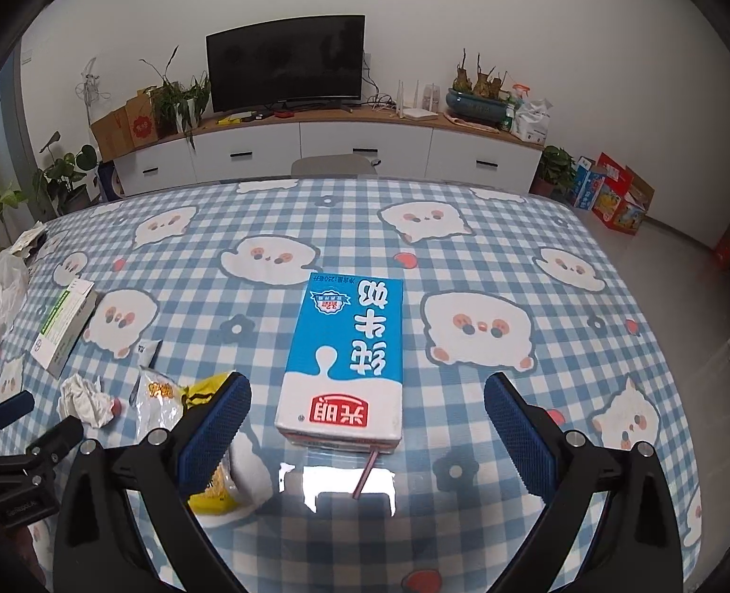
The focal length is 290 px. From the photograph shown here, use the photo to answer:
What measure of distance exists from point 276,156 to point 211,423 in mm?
1330

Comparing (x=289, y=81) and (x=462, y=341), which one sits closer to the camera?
(x=462, y=341)

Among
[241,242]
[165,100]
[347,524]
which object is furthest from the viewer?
[165,100]

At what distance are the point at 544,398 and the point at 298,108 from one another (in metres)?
1.440

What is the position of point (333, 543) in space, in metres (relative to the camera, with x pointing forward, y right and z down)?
(0.120, -0.019, 0.140)

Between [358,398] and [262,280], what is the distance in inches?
6.13

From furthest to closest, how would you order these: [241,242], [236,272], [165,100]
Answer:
1. [165,100]
2. [241,242]
3. [236,272]

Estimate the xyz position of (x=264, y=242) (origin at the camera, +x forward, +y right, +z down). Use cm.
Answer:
(28.9, -10.5, -5.6)

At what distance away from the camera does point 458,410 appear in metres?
0.180

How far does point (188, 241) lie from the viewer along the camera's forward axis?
290 millimetres

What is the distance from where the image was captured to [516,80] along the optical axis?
3.383 feet

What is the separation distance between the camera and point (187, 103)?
0.930 m

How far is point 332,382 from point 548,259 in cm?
29.1

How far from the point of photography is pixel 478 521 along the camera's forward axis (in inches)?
5.00

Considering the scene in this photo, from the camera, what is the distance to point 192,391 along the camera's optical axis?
16.3cm

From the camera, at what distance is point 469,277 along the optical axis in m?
0.265

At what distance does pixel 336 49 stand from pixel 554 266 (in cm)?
125.3

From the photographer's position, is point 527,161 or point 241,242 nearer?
point 241,242

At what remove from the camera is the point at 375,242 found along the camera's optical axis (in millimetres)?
293

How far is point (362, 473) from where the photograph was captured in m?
0.144

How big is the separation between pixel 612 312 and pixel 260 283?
1.244 feet

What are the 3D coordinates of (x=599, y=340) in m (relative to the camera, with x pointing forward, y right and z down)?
(0.218, 0.233, 0.044)

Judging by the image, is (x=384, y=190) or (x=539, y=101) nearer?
(x=384, y=190)
